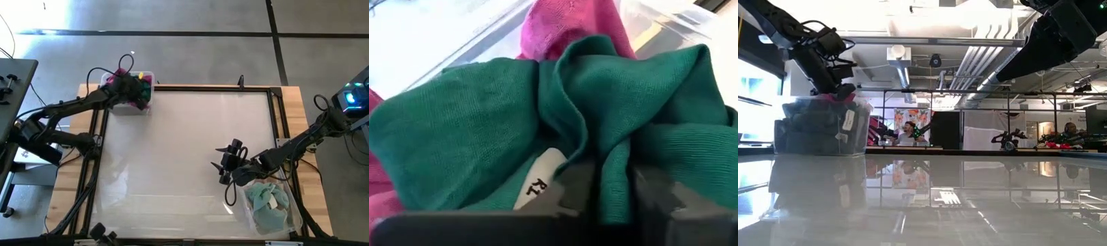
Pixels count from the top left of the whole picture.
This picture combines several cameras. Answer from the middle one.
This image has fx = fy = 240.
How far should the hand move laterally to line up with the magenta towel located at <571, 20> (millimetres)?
18 mm left or so.
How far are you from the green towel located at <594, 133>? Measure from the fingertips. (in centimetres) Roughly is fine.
My estimate: 2 cm.
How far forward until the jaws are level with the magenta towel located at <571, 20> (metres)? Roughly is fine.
0.02 m from the fingertips.
